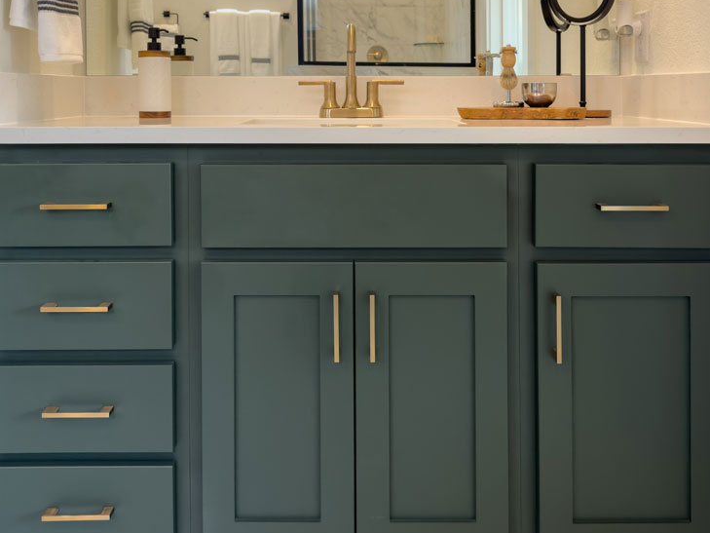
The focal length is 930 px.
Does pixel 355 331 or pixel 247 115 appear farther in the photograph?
pixel 247 115

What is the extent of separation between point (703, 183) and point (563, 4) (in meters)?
0.82

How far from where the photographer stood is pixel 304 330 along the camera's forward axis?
1.72 m

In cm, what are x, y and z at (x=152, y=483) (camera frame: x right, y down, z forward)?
(-37, 40, 174)

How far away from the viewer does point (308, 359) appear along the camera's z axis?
1722 mm

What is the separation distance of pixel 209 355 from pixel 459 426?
48cm

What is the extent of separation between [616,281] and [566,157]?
0.80 ft

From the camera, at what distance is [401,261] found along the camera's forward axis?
1.70 meters

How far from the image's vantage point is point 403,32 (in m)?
2.28

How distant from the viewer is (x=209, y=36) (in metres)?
2.30

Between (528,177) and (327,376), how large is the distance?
52 centimetres

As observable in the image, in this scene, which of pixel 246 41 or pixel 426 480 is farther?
pixel 246 41

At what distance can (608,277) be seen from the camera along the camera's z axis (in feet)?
5.49

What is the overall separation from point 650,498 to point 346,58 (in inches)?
48.9

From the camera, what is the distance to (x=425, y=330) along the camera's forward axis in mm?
1711

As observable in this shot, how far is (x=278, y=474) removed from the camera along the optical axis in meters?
1.74

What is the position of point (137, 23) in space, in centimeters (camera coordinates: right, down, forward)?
(-53, -60, 230)

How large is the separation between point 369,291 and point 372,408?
0.22 m

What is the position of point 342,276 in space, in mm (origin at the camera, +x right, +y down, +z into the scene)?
(-23, 18, 1699)

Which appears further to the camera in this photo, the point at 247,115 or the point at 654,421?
the point at 247,115

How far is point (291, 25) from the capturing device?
7.49ft
